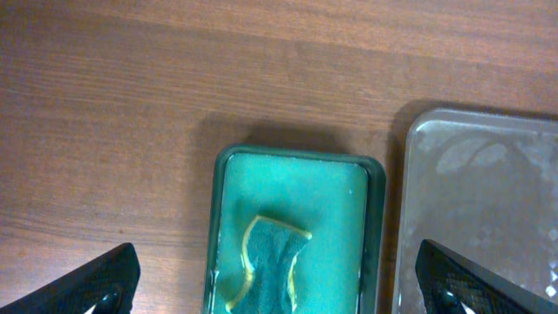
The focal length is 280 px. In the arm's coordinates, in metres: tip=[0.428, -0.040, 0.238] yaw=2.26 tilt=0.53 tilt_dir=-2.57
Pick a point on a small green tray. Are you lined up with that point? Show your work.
Small green tray: at (367, 162)
Going straight down, the gripper lands at: (265, 200)
Gap right in the image ≈ 0.116 m
Gap up in the image ≈ 0.045 m
Image right, in the arm's axes = (cos(yaw), sin(yaw)) = (cos(2.26), sin(2.26)) = (-0.636, 0.772)
Image up, in the arm's axes = (-sin(yaw), cos(yaw)) = (-0.772, -0.636)
Move = gap right × image right + gap up × image up = 0.116 × (-0.636, 0.772) + 0.045 × (-0.772, -0.636) = (-0.109, 0.061) m
Target = tip + move = (0.428, -0.040) + (-0.109, 0.061) = (0.319, 0.021) m
Distance to move = √((-0.109)² + 0.061²) = 0.125 m
Lined up (within 0.02 m)? 0.125 ≥ 0.02, so no
